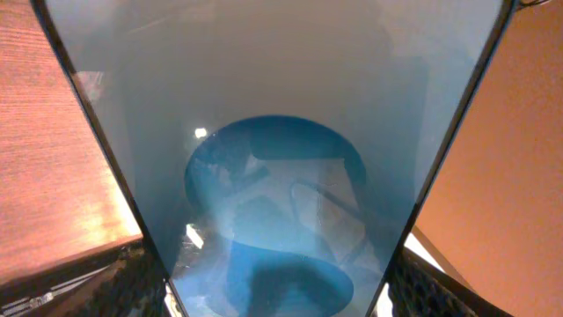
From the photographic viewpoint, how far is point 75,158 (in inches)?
9.93

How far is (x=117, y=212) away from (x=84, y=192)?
62 millimetres

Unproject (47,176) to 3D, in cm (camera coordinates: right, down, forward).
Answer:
(-20.7, 1.5, 24.9)

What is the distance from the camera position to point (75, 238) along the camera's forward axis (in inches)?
12.96

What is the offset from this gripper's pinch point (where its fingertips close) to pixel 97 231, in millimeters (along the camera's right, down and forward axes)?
(-224, 54, 249)

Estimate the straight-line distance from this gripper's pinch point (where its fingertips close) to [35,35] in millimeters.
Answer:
202

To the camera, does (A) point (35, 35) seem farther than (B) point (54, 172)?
No

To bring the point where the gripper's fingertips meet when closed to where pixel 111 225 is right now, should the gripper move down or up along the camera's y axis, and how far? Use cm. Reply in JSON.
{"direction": "down", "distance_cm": 4.9}

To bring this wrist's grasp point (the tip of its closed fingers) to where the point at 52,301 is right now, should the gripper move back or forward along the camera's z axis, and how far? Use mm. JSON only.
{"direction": "back", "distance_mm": 35}

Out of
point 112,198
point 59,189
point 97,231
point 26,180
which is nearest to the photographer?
point 26,180

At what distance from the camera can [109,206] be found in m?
0.325

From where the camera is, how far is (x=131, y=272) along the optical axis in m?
0.081

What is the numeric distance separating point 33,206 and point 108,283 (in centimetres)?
26.8

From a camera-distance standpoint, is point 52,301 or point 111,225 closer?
point 52,301

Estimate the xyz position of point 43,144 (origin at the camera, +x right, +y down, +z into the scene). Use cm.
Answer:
(-19.1, -1.1, 22.6)

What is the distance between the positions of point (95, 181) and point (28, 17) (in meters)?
0.165

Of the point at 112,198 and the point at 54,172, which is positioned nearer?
the point at 54,172

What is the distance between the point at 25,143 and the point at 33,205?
8.0 centimetres

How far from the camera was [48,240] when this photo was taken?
0.306 meters

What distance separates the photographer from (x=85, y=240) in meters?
0.344

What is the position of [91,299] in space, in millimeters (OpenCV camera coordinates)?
(-44, 32, 65)

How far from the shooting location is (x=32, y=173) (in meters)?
0.238

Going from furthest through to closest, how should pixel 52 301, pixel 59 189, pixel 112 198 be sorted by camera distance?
1. pixel 112 198
2. pixel 59 189
3. pixel 52 301

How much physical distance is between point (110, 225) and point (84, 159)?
4.99 inches

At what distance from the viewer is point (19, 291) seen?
12.91 inches

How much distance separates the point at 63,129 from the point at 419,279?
26.6 centimetres

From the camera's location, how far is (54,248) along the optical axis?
1.050 feet
